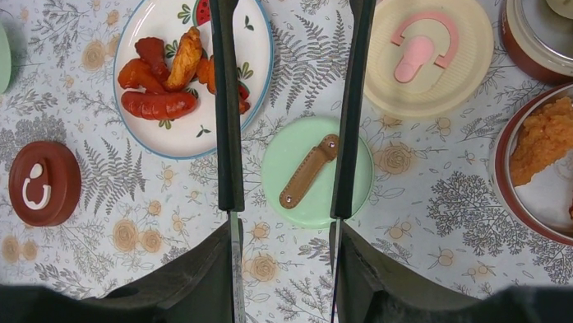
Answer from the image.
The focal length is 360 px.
To be level with the dark red lid at [45, 174], the gripper must still advance 22.2 centimeters.
Relative to the jaws, the side-to-side position of the white plate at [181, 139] is 11.9 centimeters to the left.
In the gripper's forward direction, the gap from the tips to the white plate measures 21.2 centimeters.
Projected onto the approach axis, the distance from the fingertips to the green lid at [300, 137] comes to 16.7 centimeters.
Aligning the TCP with the dark red lid at [45, 174] requires a shift to the left.
I need to move sideways to line up with the green lid at [300, 137], and the move is 1.3 centimeters to the right.
